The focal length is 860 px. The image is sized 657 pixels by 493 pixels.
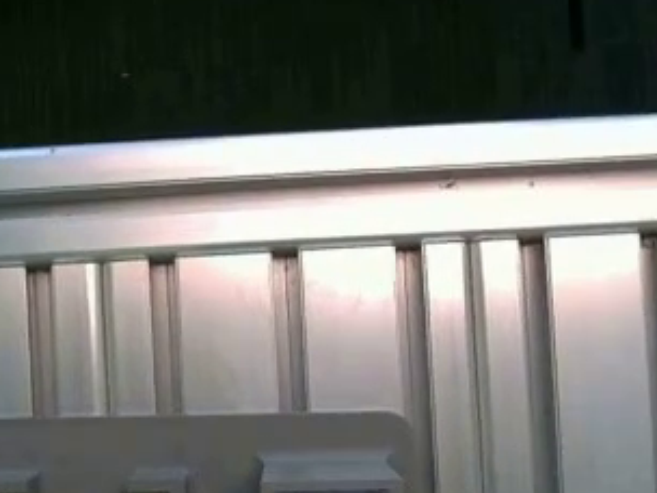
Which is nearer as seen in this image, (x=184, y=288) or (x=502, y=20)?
(x=184, y=288)

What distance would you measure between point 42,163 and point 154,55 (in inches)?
34.75

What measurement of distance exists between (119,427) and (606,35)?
41.43 inches

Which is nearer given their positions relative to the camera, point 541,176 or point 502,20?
point 541,176

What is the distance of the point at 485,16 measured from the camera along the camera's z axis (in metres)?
1.152

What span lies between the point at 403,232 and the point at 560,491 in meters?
0.097

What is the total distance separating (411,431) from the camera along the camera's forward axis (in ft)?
0.872

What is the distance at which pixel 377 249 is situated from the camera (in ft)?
0.910

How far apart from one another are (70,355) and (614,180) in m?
0.184

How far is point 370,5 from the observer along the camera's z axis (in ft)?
3.751

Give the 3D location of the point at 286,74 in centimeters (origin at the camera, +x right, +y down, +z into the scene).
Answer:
(-5.5, -21.9, 112.6)

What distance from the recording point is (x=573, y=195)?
0.927 feet

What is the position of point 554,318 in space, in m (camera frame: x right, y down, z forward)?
(0.072, 0.024, 0.278)

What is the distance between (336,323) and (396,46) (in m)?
0.914

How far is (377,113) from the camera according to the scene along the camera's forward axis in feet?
3.704

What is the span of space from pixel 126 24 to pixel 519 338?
95.5 cm

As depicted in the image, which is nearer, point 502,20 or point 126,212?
point 126,212

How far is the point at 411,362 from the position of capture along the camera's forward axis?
0.899ft

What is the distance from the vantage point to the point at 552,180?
0.929 ft

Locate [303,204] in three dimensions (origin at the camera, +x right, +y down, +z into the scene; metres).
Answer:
(-0.008, -0.013, 0.278)

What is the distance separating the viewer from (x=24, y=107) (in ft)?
3.612
